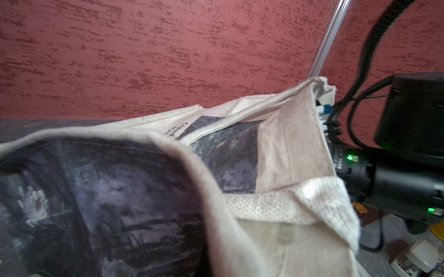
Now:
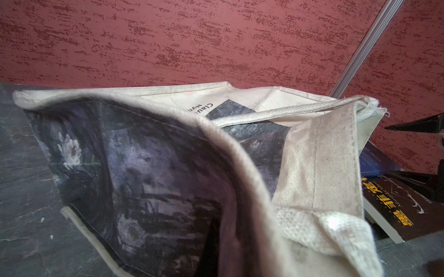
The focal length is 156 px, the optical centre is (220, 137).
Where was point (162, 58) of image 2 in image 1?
[135, 82]
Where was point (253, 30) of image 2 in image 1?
[219, 53]
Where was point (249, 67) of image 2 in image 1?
[220, 86]
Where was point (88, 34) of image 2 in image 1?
[55, 64]
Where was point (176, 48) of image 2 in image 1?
[148, 72]
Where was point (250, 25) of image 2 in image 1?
[216, 49]
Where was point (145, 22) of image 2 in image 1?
[115, 51]
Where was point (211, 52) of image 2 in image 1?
[183, 74]
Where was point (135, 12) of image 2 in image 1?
[105, 42]
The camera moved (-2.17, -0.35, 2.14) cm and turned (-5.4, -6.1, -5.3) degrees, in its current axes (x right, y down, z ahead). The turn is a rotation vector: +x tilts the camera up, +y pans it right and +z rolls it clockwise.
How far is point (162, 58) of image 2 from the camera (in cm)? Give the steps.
Match in image 1: (135, 82)
Lens distortion: small, but non-square pixels can throw off triangulation
Depth ≈ 47.6 cm
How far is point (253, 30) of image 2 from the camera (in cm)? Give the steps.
Match in image 1: (219, 53)
Lens distortion: small, but non-square pixels can throw off triangulation
Depth ≈ 49.6 cm
